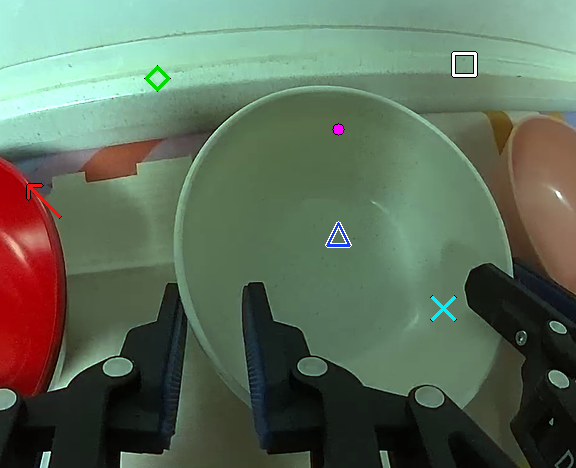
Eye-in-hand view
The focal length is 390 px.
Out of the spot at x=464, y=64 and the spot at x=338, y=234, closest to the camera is the spot at x=338, y=234.
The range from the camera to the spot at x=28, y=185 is 99 mm.
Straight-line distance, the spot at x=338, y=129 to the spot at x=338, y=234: 45 mm.
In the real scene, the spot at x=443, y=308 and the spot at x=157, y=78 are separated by 160 mm, point to point.
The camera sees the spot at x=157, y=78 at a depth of 157 mm.
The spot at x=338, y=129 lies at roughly 161 mm from the camera.
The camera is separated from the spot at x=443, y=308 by 149 mm.
